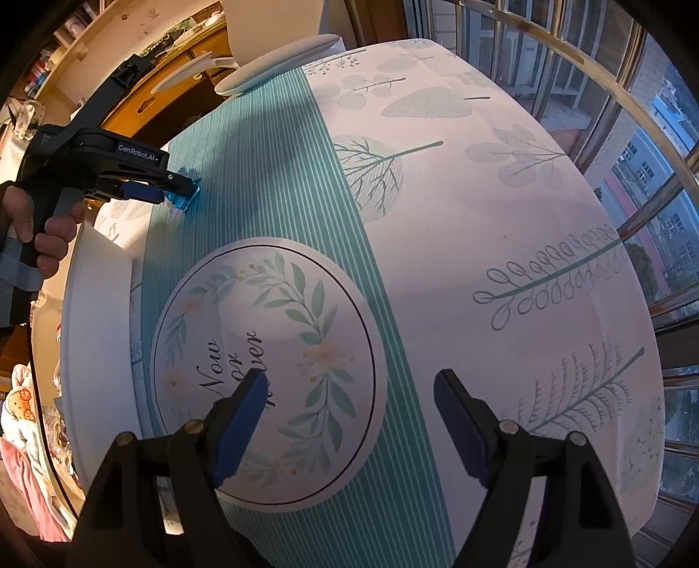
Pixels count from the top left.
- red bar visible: N
- camera-nearest of pixel x=531, y=442 and pixel x=436, y=230: Pixel x=531, y=442
- foreground pick, pixel x=226, y=197 vs pixel x=286, y=454: Pixel x=286, y=454
- pixel of the blue packet: x=189, y=198
